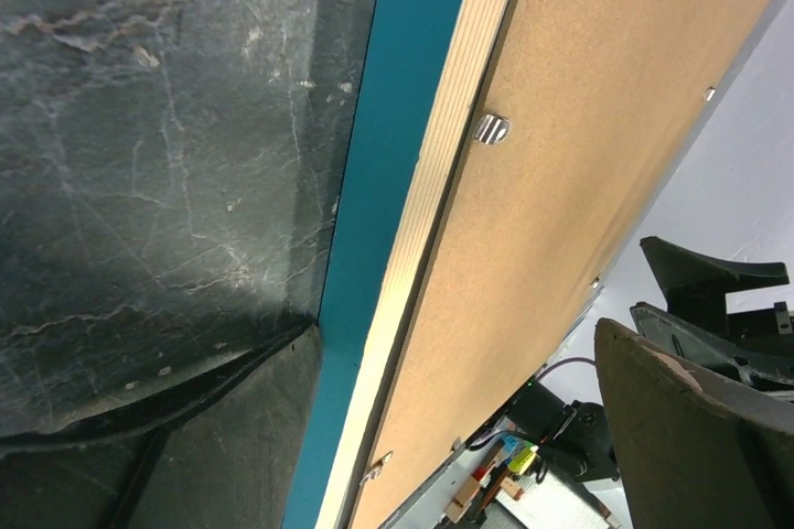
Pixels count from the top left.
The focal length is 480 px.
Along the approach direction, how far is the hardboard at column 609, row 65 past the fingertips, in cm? 11.1 centimeters ahead.
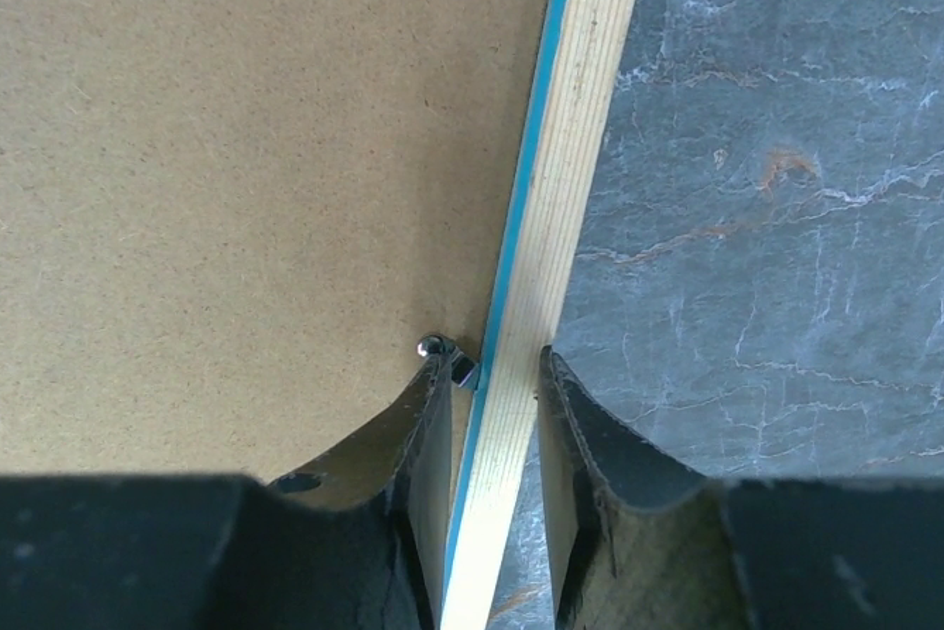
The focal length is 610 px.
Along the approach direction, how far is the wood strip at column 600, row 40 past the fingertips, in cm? 4.5 centimeters ahead.
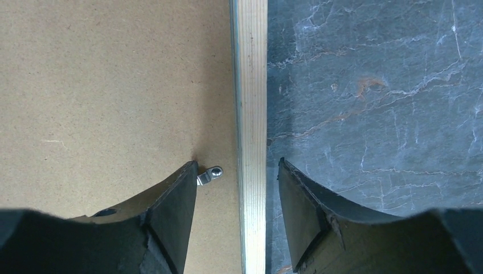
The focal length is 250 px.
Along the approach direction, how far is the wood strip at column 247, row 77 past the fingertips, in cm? 2.5 centimeters ahead.
